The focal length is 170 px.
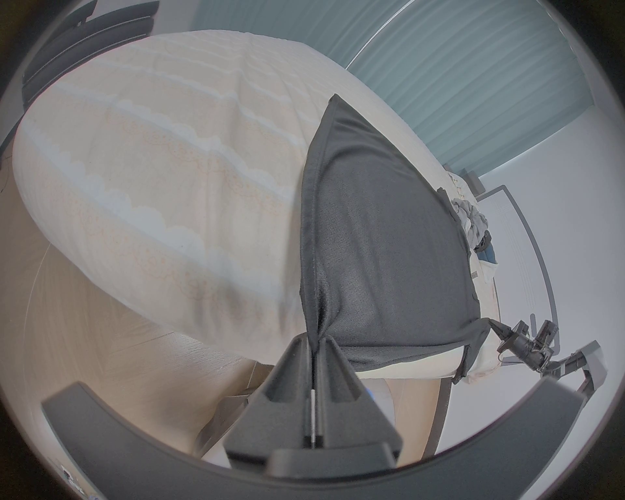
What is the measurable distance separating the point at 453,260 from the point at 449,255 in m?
0.03

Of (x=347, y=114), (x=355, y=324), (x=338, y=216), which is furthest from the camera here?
(x=347, y=114)

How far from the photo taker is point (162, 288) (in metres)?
0.08

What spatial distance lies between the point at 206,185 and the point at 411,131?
1.32 metres

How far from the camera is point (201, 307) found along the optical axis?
8.6 cm

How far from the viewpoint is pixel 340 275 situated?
13.8 centimetres

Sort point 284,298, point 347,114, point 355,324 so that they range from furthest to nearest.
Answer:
point 347,114 → point 355,324 → point 284,298

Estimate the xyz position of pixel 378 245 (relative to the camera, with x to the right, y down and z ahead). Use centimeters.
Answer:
(7.4, -0.5, 17.9)

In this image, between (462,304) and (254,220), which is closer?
(254,220)

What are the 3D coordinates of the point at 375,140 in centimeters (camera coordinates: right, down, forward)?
(12.9, -21.9, 28.8)

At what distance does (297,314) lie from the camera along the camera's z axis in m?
0.11

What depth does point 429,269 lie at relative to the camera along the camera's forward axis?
0.23 metres

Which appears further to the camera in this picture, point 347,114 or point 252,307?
point 347,114

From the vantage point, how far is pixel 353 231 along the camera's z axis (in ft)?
0.53

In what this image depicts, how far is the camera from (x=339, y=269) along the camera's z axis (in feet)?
0.46

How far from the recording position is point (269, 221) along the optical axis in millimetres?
121

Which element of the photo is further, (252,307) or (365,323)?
(365,323)

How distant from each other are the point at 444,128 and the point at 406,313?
1.87 metres

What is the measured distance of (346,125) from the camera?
0.808 ft

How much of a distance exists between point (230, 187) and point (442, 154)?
206.2 cm

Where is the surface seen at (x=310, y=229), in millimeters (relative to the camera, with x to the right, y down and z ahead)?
(0, -16, 128)

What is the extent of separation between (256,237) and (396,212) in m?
0.20

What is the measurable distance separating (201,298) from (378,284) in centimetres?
14.8
